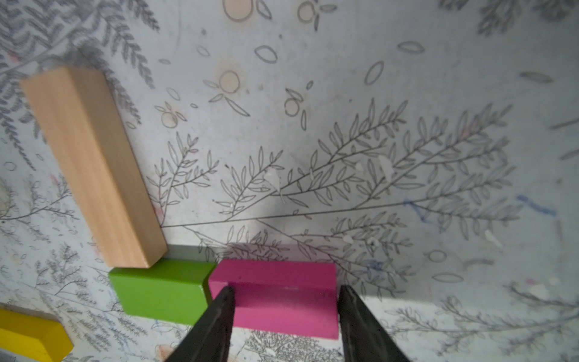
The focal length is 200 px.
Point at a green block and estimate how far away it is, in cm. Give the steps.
Location: (163, 292)
Edge pixels: (157, 319), (163, 259)
Apparent size = sqrt((163 - 157)^2 + (319 - 259)^2) = 60 px
Real size ≈ 3.2 cm
Depth = focal length * real size / apparent size = 200 * 3.2 / 60 = 10.7 cm
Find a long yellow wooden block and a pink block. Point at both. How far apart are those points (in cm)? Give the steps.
Long yellow wooden block: at (69, 97), depth ≈ 8.2 cm
Pink block: at (286, 293), depth ≈ 9.0 cm
Gap across the image ≈ 11.8 cm
Depth gap = 9.0 - 8.2 = 0.8 cm
Total distance = sqrt(gap across the image^2 + depth gap^2) = sqrt(11.8^2 + 0.8^2) = 11.8 cm
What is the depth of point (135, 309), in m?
0.119
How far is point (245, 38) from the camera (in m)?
0.075
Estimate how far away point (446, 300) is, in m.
0.090
